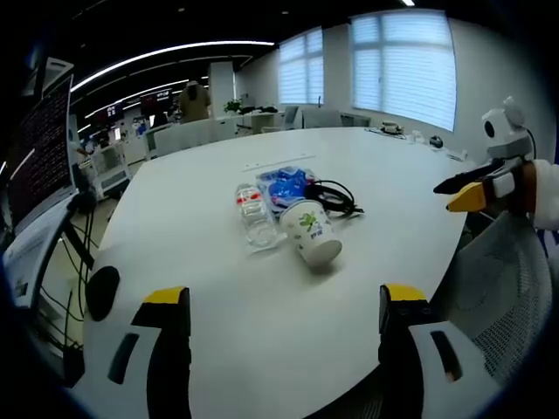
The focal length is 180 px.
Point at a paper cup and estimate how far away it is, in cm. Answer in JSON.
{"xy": [307, 226], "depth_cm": 24.2}
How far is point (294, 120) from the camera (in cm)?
286.5
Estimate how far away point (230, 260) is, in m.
0.262
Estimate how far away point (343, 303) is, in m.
0.197
